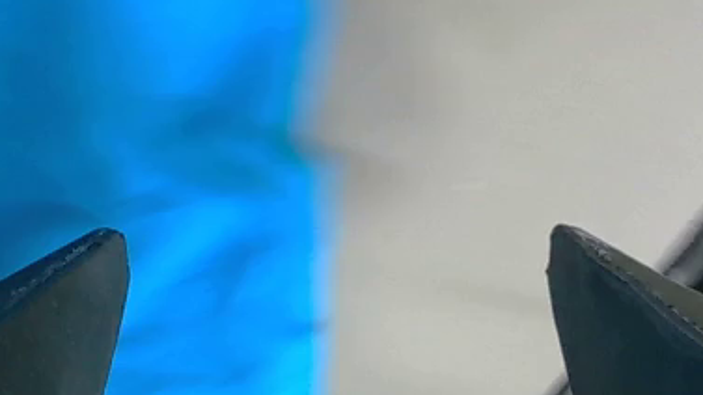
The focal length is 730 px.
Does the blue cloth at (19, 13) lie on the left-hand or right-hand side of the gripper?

left

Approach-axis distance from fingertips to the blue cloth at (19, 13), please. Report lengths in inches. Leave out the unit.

1.0

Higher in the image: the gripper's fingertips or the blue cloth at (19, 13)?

the blue cloth at (19, 13)

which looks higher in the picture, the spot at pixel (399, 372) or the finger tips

the finger tips

